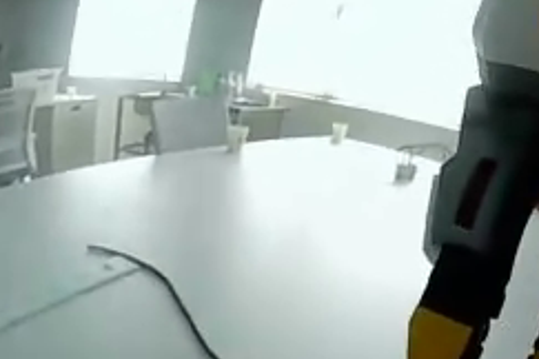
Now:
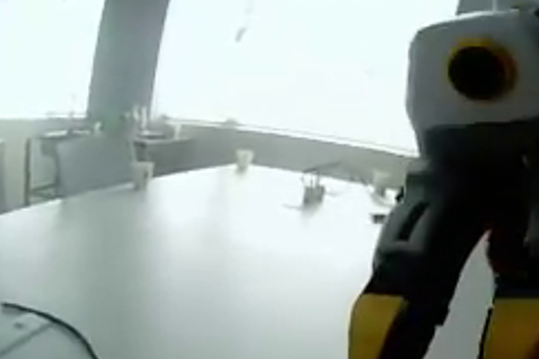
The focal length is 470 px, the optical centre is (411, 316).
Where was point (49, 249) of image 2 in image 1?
[140, 200]
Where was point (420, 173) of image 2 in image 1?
moved
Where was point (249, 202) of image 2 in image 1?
[342, 173]
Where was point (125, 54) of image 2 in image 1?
[222, 22]
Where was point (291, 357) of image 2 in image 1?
[370, 319]
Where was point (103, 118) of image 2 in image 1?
[198, 83]
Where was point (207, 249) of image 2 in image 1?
[297, 212]
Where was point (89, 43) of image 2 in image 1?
[186, 9]
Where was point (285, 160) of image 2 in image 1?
[379, 137]
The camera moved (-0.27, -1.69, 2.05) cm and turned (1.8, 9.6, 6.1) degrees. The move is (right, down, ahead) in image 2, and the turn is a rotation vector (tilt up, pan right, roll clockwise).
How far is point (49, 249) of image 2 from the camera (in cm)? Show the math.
Match in image 1: (140, 200)
Lens distortion: too large to triangulate
Depth ≈ 69.5 cm
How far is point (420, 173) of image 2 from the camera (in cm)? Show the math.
Match in image 1: it moved, so can't triangulate
Depth ≈ 20.7 cm
